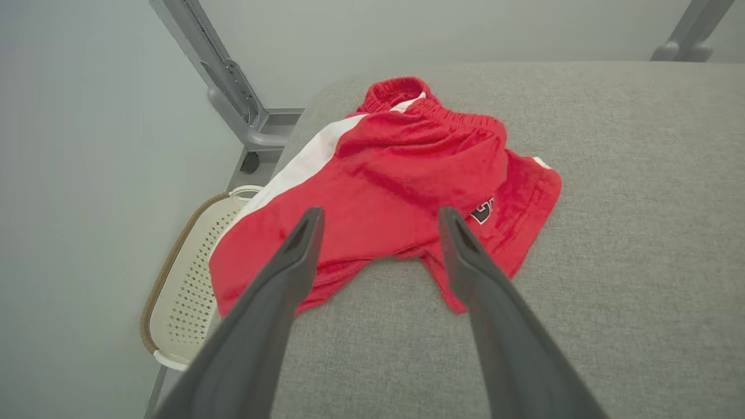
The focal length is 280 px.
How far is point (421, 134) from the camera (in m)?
0.23
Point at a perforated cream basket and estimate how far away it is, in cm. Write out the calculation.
Pixel: (191, 279)
Endpoints: (160, 364), (223, 193)
Span in pixels = √((223 - 160)² + (364 - 193)²) = 182 px
Actual span ≈ 31.8 cm
Distance from the camera = focal length × actual span / span in pixels = 280 × 31.8 / 182 = 48.9 cm
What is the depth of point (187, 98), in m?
0.57
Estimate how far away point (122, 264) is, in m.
0.43
